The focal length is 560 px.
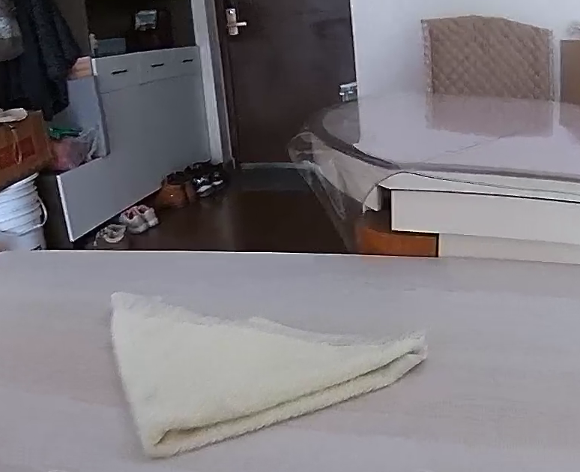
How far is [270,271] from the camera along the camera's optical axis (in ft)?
1.73

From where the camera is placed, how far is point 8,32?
2135 mm

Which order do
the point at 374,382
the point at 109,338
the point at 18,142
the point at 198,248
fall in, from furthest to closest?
the point at 198,248
the point at 18,142
the point at 109,338
the point at 374,382

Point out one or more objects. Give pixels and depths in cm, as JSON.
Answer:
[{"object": "chair", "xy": [488, 58], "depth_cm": 164.9}, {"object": "cream towel", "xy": [252, 377], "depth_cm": 34.0}, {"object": "pale wooden table", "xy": [536, 407], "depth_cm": 30.3}]

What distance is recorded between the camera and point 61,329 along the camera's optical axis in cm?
44.2

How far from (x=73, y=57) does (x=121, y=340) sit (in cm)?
239.7

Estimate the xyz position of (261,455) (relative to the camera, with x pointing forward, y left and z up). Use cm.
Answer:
(28.0, 1.5, -11.6)

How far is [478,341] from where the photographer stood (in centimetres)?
38.2

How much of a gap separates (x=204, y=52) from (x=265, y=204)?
1251 mm

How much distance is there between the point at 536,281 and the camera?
47.2 centimetres

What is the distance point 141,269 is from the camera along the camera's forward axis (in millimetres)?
556

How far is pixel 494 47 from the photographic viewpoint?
1634 mm

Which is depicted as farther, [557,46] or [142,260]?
[557,46]

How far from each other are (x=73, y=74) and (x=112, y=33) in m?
0.74

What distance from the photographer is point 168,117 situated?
10.391 ft

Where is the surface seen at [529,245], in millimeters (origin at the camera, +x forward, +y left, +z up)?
(510, -233, 0)

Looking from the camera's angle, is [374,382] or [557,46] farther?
[557,46]

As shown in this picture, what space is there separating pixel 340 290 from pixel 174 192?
268.2 cm
